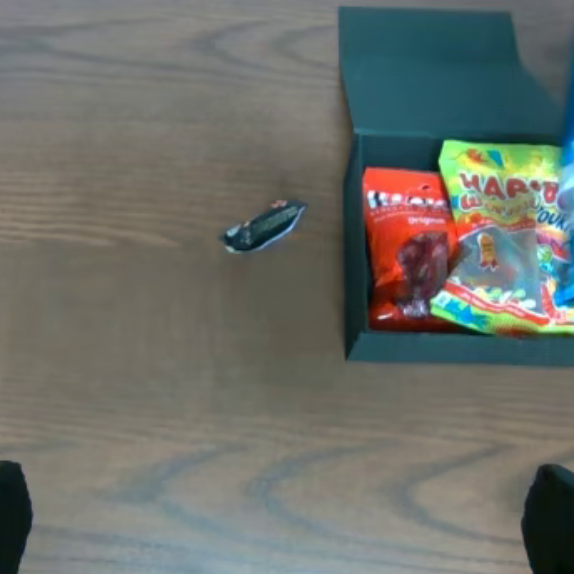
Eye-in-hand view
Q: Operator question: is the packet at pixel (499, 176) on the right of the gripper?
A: Yes.
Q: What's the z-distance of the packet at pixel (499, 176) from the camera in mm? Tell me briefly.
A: Estimated at 436 millimetres.
